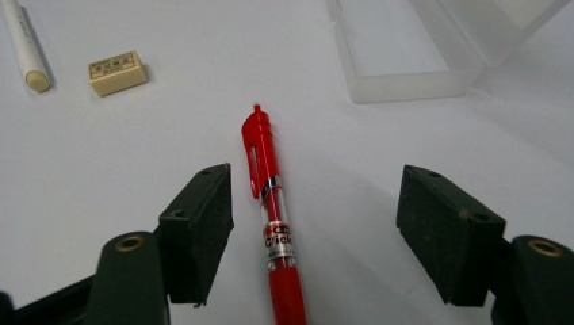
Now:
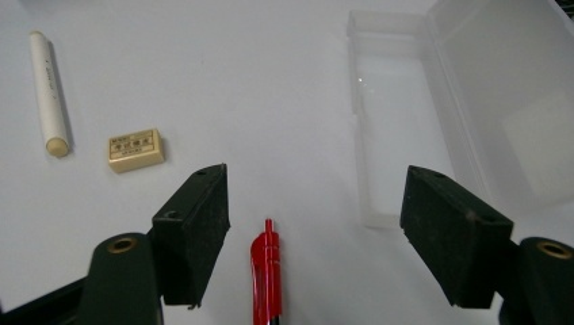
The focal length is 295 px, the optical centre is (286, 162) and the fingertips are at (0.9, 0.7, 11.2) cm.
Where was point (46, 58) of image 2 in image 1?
[18, 14]
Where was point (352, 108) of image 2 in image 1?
[330, 17]
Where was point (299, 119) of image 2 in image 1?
[278, 32]
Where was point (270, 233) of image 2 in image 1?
[260, 113]
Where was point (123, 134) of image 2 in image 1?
[103, 59]
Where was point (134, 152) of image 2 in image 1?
[115, 70]
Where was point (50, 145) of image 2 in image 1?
[29, 78]
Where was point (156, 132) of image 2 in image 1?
[135, 53]
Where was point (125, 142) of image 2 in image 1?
[105, 64]
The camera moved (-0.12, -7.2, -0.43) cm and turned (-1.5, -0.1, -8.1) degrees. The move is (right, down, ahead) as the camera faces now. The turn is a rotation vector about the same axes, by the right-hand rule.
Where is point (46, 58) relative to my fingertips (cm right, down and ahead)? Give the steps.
Match in image 1: (18, 14)
Lens distortion: small
Without the rotation = (18, 14) rotated by (1.5, 0.1, 8.1) degrees = (39, -33)
Disparity in y = -33 - 58 = -91 px
Pixels from centre = -33 - 162 = -195 px
Depth = (focal length * move down - pixels from centre * move ahead) / disparity = (295 * (-7.2) - (-195) * (-0.43)) / (-91) = (-2124 - 83.85) / (-91) = -2207.85 / (-91) = 24.3 cm
Right of the camera: about -20.0 cm
Down from the camera: about -8.6 cm
Offset = (right, down, depth) - fingertips = (-20.0, -8.6, 24.3) - (0.9, 0.7, 11.2) = (-20.9, -9.3, 13.1) cm
Would the fingertips close on that exact spot? no
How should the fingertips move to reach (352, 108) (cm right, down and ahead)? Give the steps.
Match in image 1: (330, 17)
Lens distortion: small
Without the rotation = (330, 17) rotated by (1.5, 0.1, 8.1) degrees = (352, 15)
Disparity in y = 15 - 108 = -93 px
Pixels from centre = 15 - 162 = -147 px
Depth = (focal length * move down - pixels from centre * move ahead) / disparity = (295 * (-7.2) - (-147) * (-0.43)) / (-93) = (-2124 - 63.21) / (-93) = -2187.21 / (-93) = 23.5 cm
Right of the camera = (x - centre x) * depth / focal length = (352 - 286) * 23.5 / 295 = 5.3 cm
Down from the camera = (y - centre y) * depth / focal length = (108 - 162) * 23.5 / 295 = -4.3 cm
Offset = (right, down, depth) - fingertips = (5.3, -4.3, 23.5) - (0.9, 0.7, 11.2) = (4.4, -5.0, 12.3) cm
Would the fingertips close on that exact spot? no
